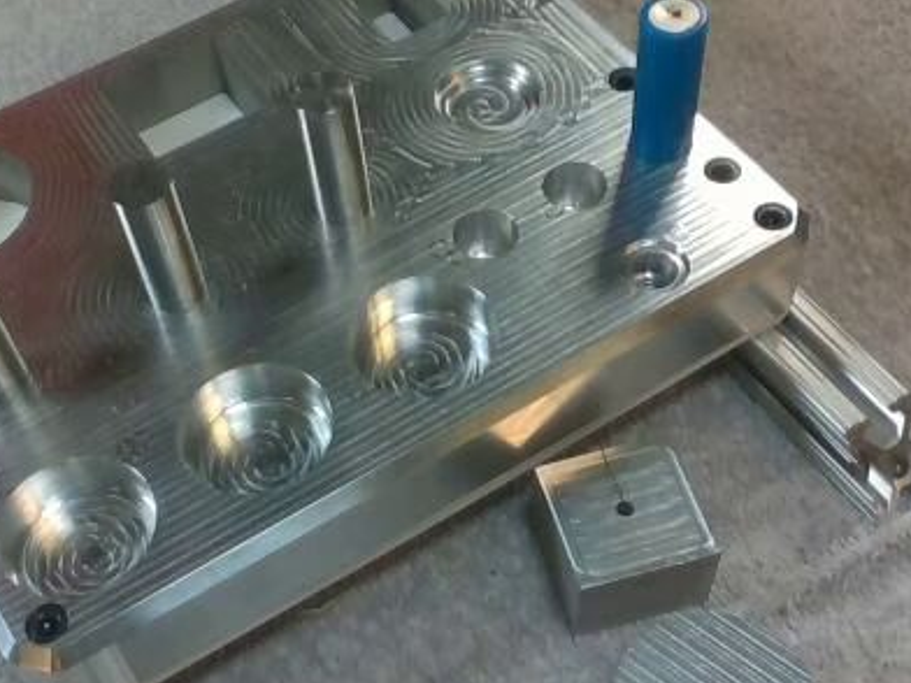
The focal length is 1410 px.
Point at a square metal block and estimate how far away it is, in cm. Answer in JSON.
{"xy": [633, 547], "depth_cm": 37.4}
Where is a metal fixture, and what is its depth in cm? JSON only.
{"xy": [837, 405], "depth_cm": 40.0}
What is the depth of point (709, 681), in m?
0.352
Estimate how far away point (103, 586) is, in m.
0.350
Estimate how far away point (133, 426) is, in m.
0.374
